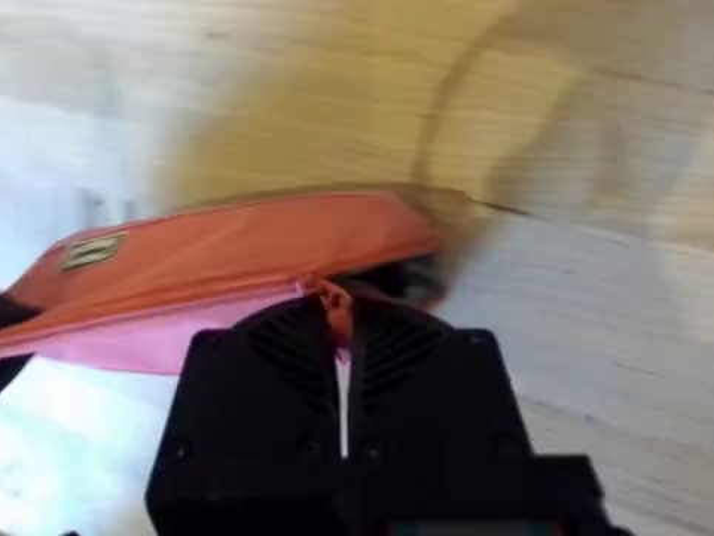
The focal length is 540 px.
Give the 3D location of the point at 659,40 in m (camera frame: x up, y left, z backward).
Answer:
(0.093, -0.123, -0.225)

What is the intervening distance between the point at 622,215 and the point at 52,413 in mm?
403

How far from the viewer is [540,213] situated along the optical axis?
0.257m

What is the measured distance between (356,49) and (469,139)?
2.74 inches

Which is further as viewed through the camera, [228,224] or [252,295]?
[228,224]

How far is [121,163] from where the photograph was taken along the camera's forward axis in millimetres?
322

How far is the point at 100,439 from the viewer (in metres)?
0.396

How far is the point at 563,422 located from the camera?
28.3 centimetres

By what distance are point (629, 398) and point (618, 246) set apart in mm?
77

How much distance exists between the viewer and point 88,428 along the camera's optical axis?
39.5 centimetres

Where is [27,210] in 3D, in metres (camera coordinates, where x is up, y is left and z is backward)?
(0.038, 0.220, -0.356)

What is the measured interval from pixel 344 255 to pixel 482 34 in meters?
0.122

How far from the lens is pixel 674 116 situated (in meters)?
0.231

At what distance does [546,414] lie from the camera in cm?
28.5

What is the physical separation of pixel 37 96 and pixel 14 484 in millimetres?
320

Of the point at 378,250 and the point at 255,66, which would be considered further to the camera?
the point at 255,66

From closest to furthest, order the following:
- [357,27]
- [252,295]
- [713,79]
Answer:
[252,295]
[713,79]
[357,27]

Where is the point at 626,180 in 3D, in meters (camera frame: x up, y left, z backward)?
(0.038, -0.118, -0.243)

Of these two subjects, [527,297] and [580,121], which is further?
[527,297]

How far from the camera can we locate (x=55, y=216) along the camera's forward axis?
349 millimetres

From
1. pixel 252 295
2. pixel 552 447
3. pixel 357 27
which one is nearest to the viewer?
pixel 252 295

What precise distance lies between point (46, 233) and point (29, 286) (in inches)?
4.30

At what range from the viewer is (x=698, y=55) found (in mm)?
222
